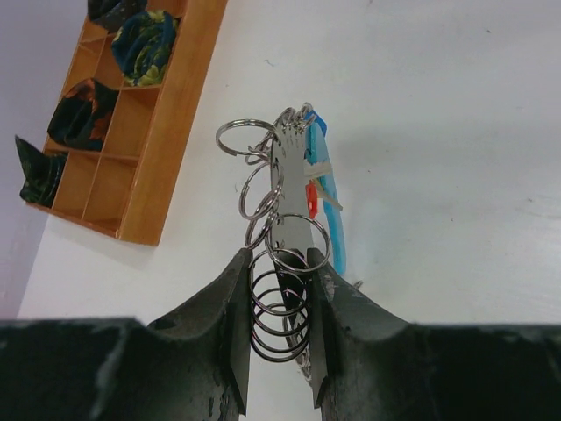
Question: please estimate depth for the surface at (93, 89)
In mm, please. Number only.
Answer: 415

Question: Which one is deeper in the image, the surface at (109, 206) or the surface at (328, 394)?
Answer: surface at (109, 206)

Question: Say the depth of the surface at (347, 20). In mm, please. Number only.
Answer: 312

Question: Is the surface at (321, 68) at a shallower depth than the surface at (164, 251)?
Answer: yes

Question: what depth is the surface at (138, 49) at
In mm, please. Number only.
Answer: 408

